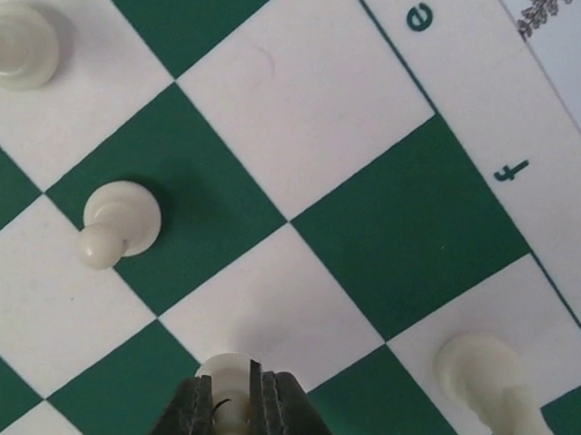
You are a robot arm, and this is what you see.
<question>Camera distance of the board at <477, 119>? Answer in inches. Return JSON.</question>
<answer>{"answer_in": 4.1}</answer>
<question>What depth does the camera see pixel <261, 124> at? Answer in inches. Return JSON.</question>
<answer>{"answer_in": 3.9}</answer>
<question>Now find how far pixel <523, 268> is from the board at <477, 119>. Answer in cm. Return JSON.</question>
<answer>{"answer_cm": 3.5}</answer>
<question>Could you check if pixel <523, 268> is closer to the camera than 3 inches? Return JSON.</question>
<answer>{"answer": false}</answer>
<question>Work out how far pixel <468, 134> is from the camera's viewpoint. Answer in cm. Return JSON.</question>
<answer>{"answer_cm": 10.5}</answer>
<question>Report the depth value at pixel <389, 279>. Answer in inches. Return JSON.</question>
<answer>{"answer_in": 4.4}</answer>
